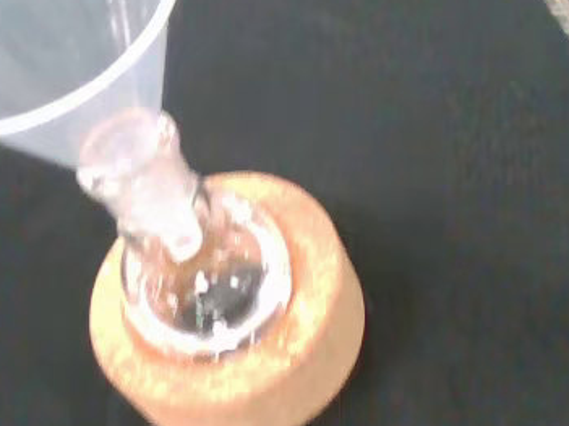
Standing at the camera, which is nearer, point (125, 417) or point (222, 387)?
point (222, 387)

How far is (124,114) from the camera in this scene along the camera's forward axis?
216 mm

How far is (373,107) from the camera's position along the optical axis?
1.154ft

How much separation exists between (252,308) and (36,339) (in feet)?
0.326

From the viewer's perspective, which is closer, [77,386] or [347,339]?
[347,339]

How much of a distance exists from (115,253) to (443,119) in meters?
0.120

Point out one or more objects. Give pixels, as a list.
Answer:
- clear funnel [49,34]
- cork ring [255,400]

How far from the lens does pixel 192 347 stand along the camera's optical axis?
0.274 m

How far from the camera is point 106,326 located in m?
0.290

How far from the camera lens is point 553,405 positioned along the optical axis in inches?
10.64

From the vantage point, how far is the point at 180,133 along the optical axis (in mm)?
373

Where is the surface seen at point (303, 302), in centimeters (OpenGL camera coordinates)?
(0.5, -2.5, -27.6)

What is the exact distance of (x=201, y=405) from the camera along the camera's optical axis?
0.888 feet

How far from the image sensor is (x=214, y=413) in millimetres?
272

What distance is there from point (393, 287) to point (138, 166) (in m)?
0.106

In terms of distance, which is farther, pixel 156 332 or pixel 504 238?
pixel 504 238

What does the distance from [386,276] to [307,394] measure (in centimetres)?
5.2

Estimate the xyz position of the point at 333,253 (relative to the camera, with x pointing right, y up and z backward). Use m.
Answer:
(0.014, -0.012, -0.283)
